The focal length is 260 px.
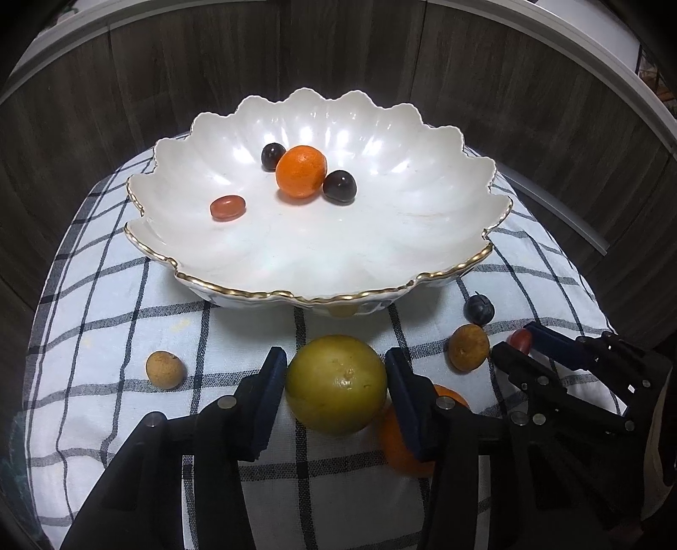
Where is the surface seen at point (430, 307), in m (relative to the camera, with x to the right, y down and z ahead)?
(0.065, 0.014, 0.168)

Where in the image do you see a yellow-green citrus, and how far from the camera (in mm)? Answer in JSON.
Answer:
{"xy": [337, 385], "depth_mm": 96}

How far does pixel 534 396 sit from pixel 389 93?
611 millimetres

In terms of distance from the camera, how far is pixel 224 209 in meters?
0.19

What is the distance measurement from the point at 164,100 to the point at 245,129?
13.81 inches

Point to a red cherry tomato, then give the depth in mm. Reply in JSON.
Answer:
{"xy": [227, 207], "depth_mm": 188}

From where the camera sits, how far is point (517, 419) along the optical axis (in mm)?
60

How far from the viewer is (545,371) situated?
0.335ft

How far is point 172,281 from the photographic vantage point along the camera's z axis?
0.17m

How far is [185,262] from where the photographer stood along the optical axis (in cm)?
12.8

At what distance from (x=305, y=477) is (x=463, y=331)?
11.8cm

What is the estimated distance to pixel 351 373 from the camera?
9.8 cm

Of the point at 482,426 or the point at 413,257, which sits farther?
the point at 413,257

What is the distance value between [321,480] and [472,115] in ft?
2.00

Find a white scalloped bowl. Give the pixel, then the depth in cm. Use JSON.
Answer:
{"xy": [423, 237], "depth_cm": 18.9}

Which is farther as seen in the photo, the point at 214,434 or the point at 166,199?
the point at 166,199

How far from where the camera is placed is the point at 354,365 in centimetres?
10.1

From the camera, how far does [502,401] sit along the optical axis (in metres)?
0.13

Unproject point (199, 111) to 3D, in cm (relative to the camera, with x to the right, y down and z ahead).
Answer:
(-30.8, -40.3, 43.4)

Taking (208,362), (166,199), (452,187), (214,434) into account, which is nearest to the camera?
(214,434)
